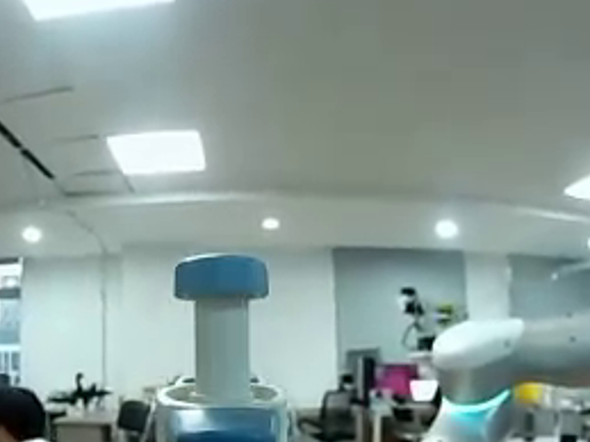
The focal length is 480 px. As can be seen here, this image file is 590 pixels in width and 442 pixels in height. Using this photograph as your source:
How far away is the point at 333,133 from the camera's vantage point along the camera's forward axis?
3202 mm

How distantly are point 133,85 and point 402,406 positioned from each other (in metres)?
3.641

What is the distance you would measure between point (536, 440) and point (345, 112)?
2.240 metres

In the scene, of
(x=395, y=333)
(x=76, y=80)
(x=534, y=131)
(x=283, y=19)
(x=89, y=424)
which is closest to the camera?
(x=283, y=19)

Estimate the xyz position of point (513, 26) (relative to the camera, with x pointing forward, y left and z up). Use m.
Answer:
(2.014, -1.043, 0.977)

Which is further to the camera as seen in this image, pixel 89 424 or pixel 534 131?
pixel 89 424

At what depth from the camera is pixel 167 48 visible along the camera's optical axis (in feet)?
7.078

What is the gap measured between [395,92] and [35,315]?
4448 millimetres

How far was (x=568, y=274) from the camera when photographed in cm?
597.7

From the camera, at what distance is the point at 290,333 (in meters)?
5.305

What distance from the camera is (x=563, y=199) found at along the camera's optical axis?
4.345m

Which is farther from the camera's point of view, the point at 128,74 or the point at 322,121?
the point at 322,121

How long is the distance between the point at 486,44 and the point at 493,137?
110.9 cm

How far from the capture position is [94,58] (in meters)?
2.112

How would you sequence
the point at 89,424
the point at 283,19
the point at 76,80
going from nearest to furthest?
the point at 283,19
the point at 76,80
the point at 89,424

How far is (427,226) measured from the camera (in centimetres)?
502.8

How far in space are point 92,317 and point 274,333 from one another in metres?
2.049

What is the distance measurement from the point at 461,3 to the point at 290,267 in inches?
158.02

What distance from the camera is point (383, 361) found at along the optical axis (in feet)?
17.506

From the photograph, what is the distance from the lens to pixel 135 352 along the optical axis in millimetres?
4855

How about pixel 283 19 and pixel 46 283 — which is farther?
pixel 46 283

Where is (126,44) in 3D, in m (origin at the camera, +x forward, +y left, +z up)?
(2.067, 0.732, 0.862)

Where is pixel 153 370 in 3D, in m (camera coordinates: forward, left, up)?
(4.817, 1.499, -1.570)
